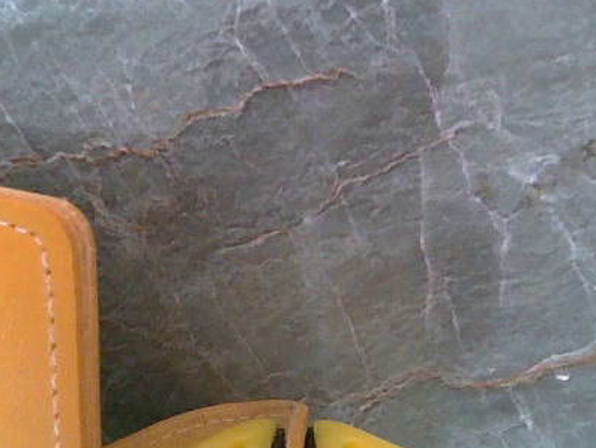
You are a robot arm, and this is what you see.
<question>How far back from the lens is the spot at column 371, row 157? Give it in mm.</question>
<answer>88 millimetres</answer>
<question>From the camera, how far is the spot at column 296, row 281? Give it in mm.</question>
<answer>93 millimetres</answer>
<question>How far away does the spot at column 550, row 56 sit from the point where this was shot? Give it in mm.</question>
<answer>83 millimetres</answer>
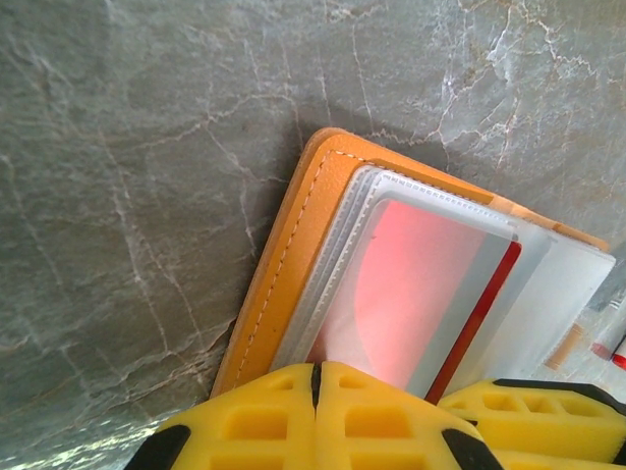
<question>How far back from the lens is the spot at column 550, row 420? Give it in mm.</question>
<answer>120 millimetres</answer>
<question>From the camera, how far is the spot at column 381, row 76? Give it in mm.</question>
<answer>83 millimetres</answer>
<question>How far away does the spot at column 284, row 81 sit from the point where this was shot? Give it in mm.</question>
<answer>71 millimetres</answer>
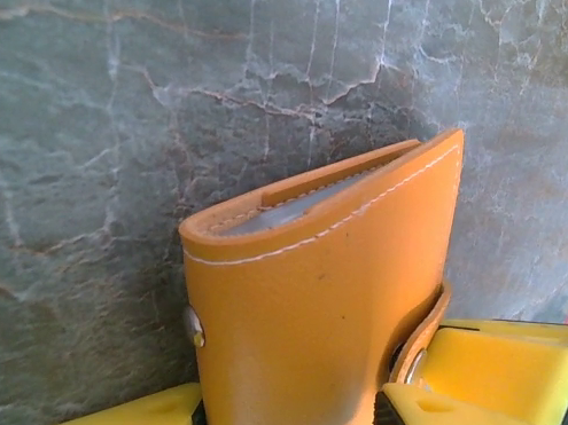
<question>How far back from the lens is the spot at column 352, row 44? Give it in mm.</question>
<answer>94 millimetres</answer>
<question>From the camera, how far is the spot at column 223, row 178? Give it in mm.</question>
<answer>82 millimetres</answer>
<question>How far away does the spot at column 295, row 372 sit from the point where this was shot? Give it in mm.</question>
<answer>77 millimetres</answer>
